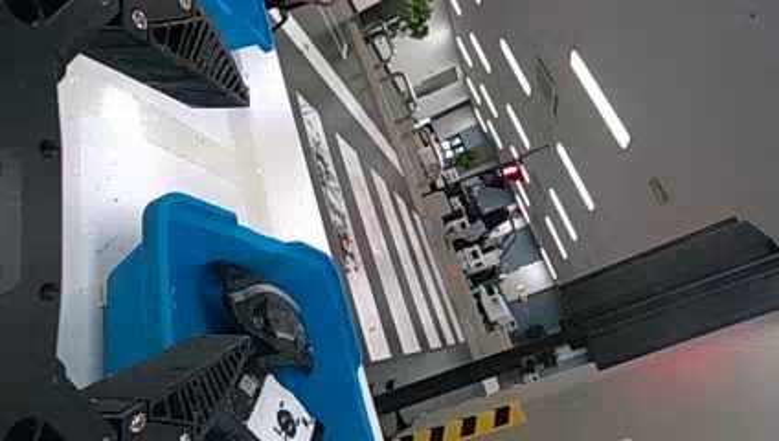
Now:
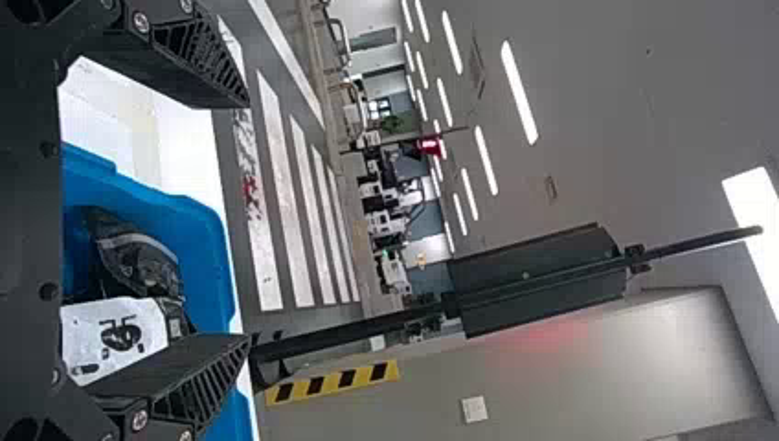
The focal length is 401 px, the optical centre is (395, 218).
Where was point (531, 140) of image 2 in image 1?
[624, 144]
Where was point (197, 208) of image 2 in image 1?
[312, 254]
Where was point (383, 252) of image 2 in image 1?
[480, 288]
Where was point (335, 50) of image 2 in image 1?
[401, 100]
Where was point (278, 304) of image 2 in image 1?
[386, 353]
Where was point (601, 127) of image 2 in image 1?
[708, 112]
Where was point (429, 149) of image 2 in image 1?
[510, 176]
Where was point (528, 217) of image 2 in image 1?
[636, 228]
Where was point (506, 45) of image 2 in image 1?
[574, 53]
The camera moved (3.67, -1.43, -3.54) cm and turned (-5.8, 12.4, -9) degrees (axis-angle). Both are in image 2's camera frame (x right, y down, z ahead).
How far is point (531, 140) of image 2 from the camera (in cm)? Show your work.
In image 1: (624, 144)
Lens distortion: small
With the camera's turn undone = (624, 144) rotated by (5.8, -12.4, 9) degrees = (534, 138)
Shift in x = 534 − 531 = 3 px, too small to triangulate
Depth by eye ≈ 459.0 cm
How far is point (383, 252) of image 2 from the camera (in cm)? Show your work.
In image 1: (480, 288)
Lens distortion: small
With the camera's turn undone = (480, 288) rotated by (5.8, -12.4, 9) degrees = (383, 251)
Shift in y = 251 − 252 = -1 px, too small to triangulate
Depth by eye ≈ 889.0 cm
